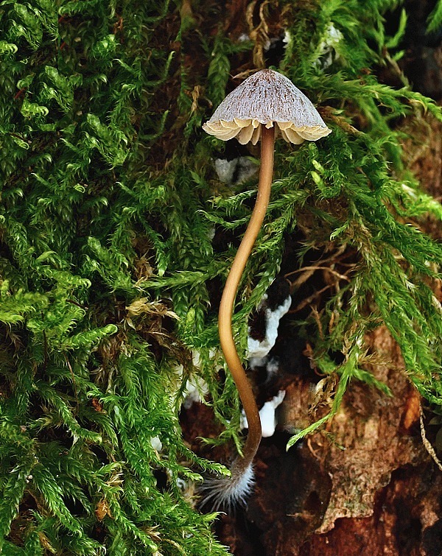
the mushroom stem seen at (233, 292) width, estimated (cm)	0.2
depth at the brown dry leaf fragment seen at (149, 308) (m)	0.099
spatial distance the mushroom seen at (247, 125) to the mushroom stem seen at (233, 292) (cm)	2.0
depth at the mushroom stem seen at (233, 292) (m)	0.096
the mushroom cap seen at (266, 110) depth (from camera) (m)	0.093
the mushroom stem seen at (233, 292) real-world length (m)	0.040
